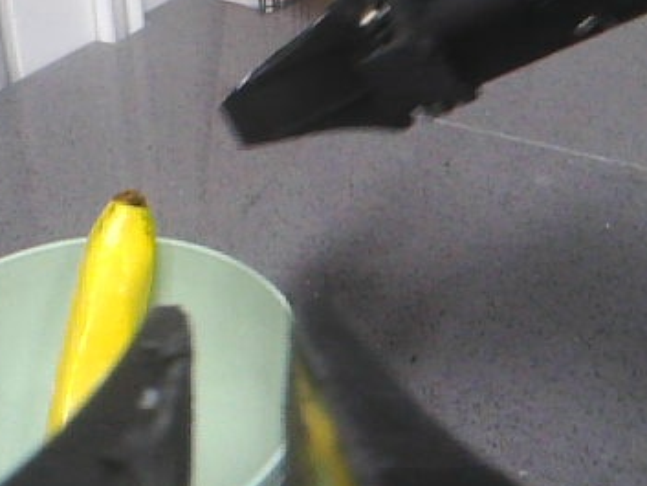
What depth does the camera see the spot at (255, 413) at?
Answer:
17.6 in
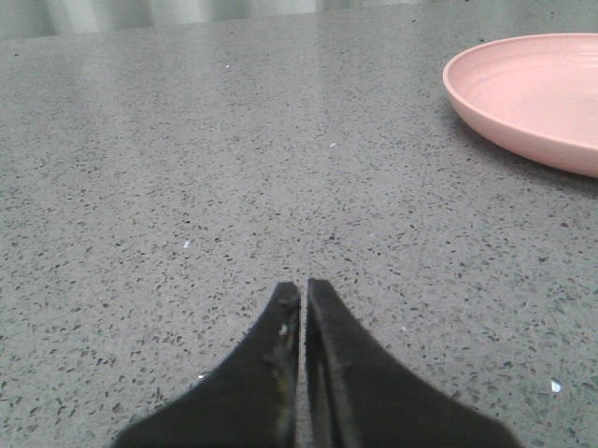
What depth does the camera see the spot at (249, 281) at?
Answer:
7.8 in
